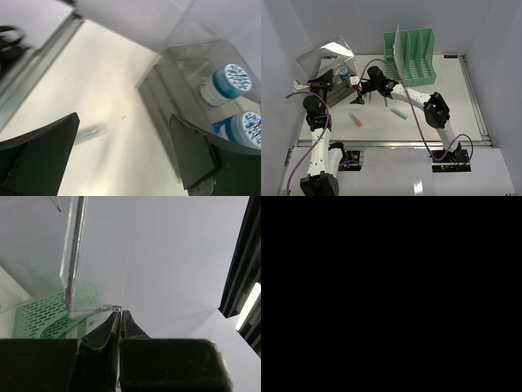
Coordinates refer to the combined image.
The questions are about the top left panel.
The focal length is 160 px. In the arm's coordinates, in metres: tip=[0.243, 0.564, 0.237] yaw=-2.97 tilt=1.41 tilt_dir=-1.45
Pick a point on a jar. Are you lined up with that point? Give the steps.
Jar: at (226, 84)
Going straight down, the gripper lands at: (92, 155)
Offset right in the image ≈ 0.193 m
Offset up in the image ≈ 0.105 m
Image right, in the arm's axes = (cos(yaw), sin(yaw)) = (cos(-2.97), sin(-2.97)) = (-0.985, -0.171)
Image up, in the arm's axes = (-sin(yaw), cos(yaw)) = (0.171, -0.985)
Move = offset right * image right + offset up * image up = 0.193 * (-0.985, -0.171) + 0.105 * (0.171, -0.985) = (-0.172, -0.136) m
Goal = tip + move = (0.243, 0.564) + (-0.172, -0.136) = (0.071, 0.428) m
Length of the move = sqrt((-0.172)^2 + (-0.136)^2) = 0.219 m
Lined up (within 0.02 m)? 0.219 >= 0.02, so no
